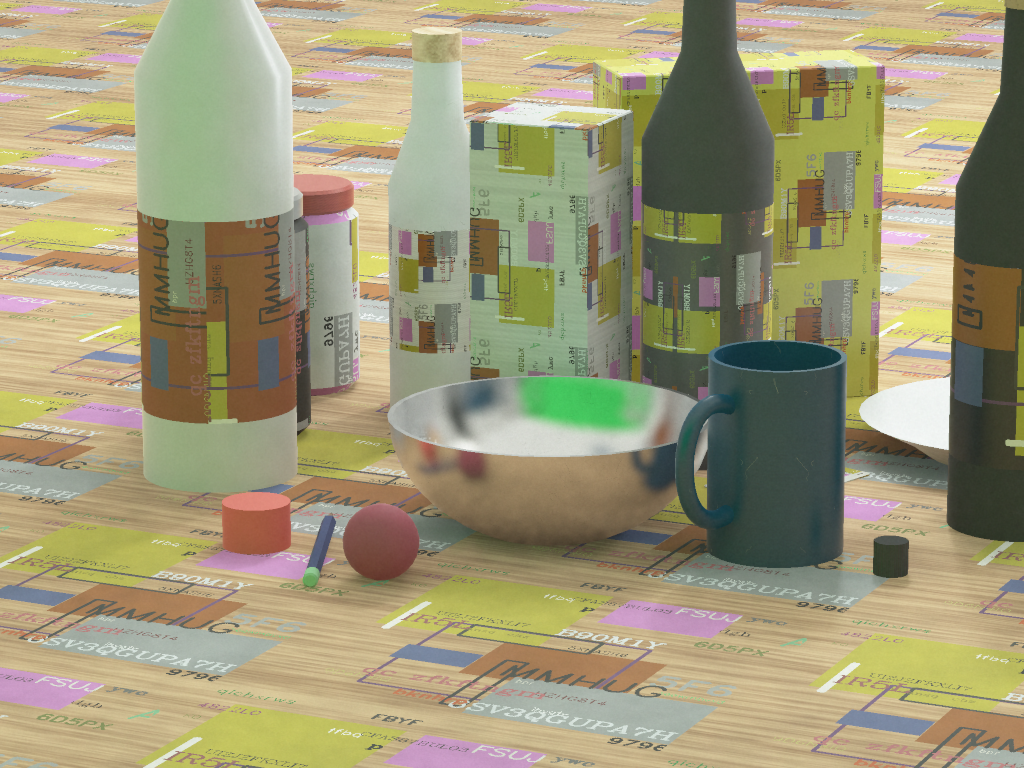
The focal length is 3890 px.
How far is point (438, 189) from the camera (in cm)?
231.7
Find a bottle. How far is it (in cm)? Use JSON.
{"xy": [431, 225], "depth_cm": 232.2}
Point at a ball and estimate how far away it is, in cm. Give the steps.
Pixel: (381, 542)
Edges: (381, 503), (381, 580)
Span in pixels = 580 - 503 = 77 px
True span ≈ 4.0 cm
Depth = focal length · true span / span in pixels = 3890 · 4.0 / 77 = 202.1 cm
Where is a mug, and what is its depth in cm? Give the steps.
Pixel: (769, 454)
Edges: (758, 566), (762, 340)
Span in pixels = √((762 - 758)² + (566 - 340)²) = 226 px
True span ≈ 12.6 cm
Depth = focal length · true span / span in pixels = 3890 · 12.6 / 226 = 216.9 cm
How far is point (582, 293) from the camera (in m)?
2.186
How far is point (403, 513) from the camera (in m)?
2.014
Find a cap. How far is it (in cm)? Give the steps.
Pixel: (890, 556)
Edges: (891, 536), (891, 577)
Span in pixels = 577 - 536 = 41 px
True span ≈ 2.1 cm
Depth = focal length · true span / span in pixels = 3890 · 2.1 / 41 = 199.2 cm
